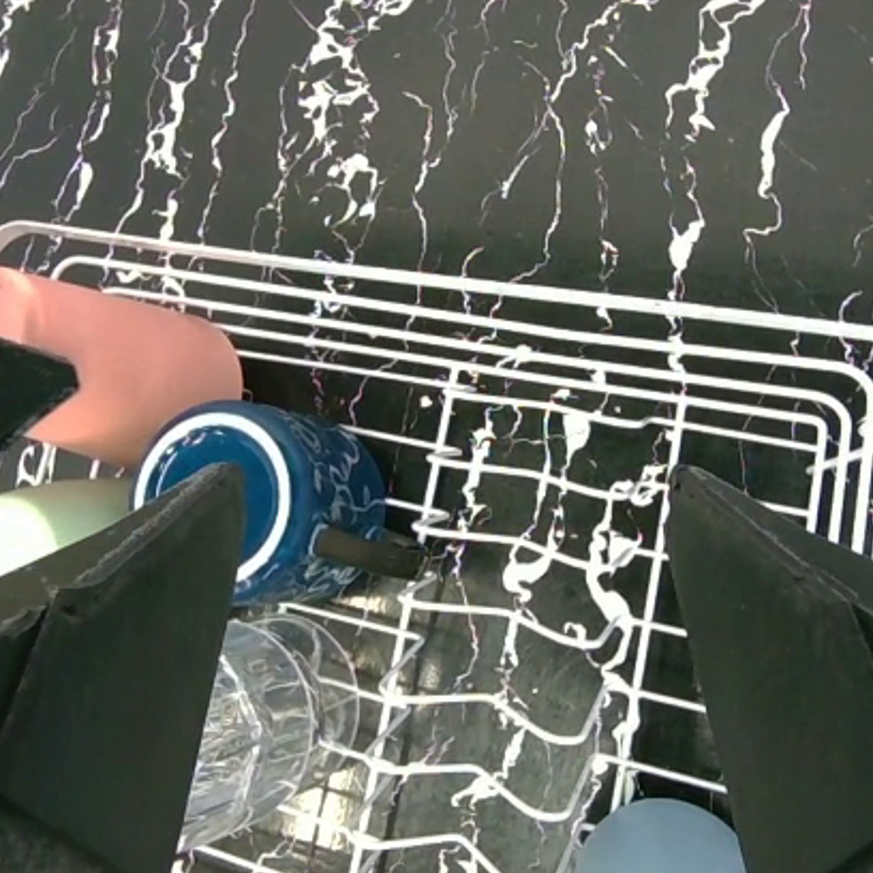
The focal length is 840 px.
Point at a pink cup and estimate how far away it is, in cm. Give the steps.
Pixel: (152, 360)
Endpoints: (61, 447), (104, 294)
Apparent size = √((104 - 61)² + (447 - 294)²) = 159 px
Actual size ≈ 6.8 cm
Depth = focal length · actual size / apparent size = 840 · 6.8 / 159 = 35.9 cm
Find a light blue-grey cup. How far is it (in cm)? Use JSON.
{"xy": [655, 839], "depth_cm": 30.8}
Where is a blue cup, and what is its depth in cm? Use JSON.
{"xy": [313, 482], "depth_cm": 33.6}
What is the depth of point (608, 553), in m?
0.401
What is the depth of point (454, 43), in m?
0.486
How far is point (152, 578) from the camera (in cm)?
10.7
